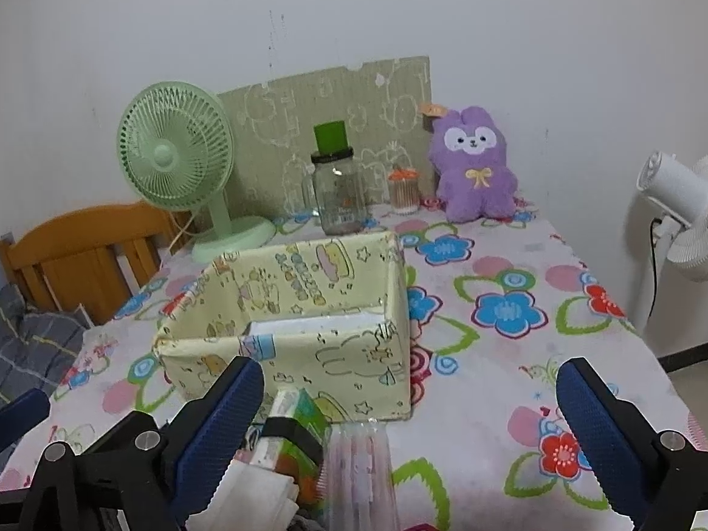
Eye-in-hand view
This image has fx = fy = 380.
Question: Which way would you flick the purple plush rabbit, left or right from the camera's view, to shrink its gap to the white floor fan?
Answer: right

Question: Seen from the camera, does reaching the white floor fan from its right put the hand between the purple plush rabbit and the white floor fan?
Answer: no

